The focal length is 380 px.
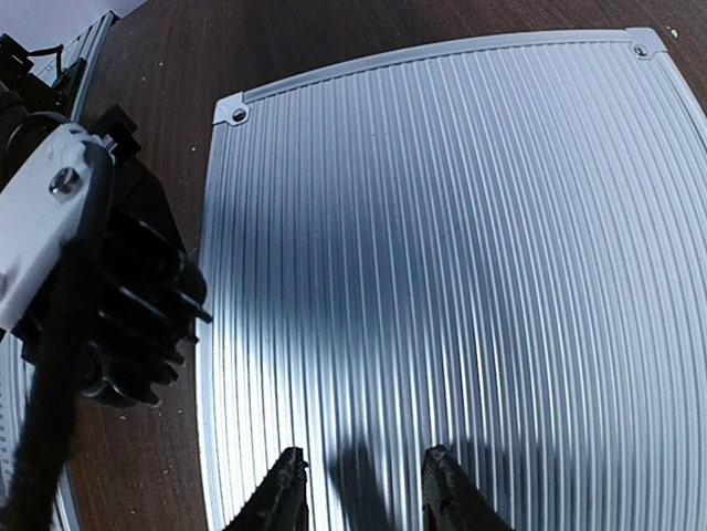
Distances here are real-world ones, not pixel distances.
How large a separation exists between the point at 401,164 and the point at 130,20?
47.6 cm

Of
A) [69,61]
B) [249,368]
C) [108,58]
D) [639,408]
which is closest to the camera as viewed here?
[639,408]

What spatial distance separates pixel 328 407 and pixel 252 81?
22.8 centimetres

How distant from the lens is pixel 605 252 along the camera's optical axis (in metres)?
0.093

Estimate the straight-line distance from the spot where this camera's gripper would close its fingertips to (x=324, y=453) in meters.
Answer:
0.013

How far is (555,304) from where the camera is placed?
0.307 feet

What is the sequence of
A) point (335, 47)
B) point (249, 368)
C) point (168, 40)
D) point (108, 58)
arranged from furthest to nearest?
1. point (108, 58)
2. point (168, 40)
3. point (335, 47)
4. point (249, 368)

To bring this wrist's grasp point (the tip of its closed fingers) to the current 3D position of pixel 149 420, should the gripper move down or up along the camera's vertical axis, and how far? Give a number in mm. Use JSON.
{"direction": "down", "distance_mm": 40}

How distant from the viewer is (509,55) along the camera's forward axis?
0.122 m

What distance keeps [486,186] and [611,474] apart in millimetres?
94

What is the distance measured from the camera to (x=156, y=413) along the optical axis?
187mm

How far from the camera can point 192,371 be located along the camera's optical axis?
0.620 ft

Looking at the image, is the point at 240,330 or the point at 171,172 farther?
the point at 171,172

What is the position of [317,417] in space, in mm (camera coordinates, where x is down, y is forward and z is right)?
(44, 101, -12)

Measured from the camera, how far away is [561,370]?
0.089 meters

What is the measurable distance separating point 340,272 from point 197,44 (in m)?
0.293

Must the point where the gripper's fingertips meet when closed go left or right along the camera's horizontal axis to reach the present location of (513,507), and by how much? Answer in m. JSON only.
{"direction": "right", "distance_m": 0.040}

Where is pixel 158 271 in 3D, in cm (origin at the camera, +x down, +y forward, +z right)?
(0.1, 5.8, -3.4)

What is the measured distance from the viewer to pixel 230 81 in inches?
9.63

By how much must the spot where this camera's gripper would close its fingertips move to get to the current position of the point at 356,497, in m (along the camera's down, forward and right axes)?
(0.011, -0.001, -0.002)

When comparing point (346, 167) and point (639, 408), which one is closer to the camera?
point (639, 408)

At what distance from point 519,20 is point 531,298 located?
0.206m

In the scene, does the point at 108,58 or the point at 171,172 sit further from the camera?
the point at 108,58

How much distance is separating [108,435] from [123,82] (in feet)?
1.060

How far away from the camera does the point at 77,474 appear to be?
192mm

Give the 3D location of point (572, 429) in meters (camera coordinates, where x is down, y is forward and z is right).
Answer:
(0.045, 0.083, 0.058)

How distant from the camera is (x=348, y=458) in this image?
96 mm
